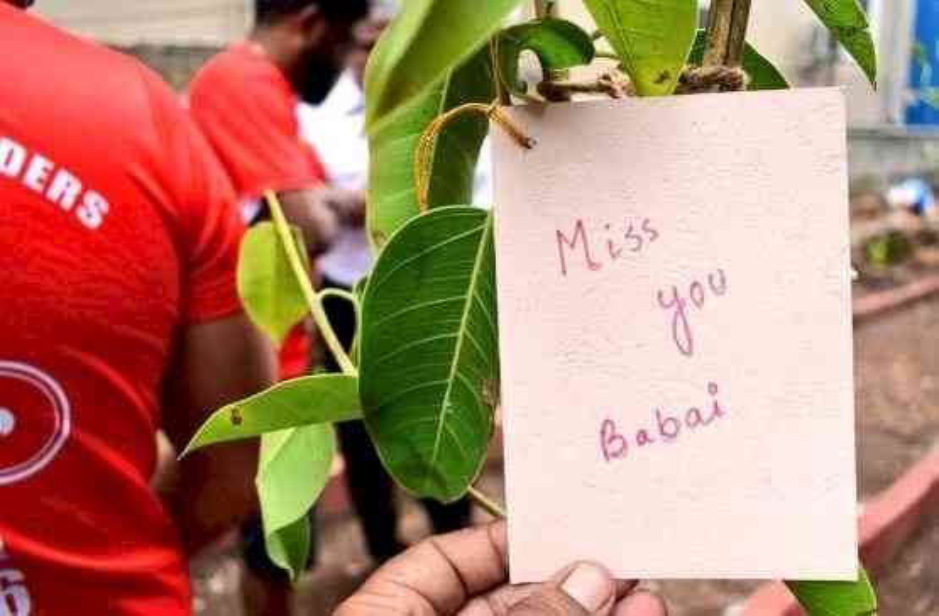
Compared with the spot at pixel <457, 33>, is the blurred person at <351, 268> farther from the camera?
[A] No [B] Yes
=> [B]
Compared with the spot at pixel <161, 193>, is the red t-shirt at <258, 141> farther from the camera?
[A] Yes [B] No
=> [A]
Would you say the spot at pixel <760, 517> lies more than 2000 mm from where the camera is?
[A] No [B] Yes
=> [A]
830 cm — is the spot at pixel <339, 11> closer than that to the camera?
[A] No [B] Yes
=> [B]
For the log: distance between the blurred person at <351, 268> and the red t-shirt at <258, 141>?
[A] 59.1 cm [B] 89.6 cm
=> [A]
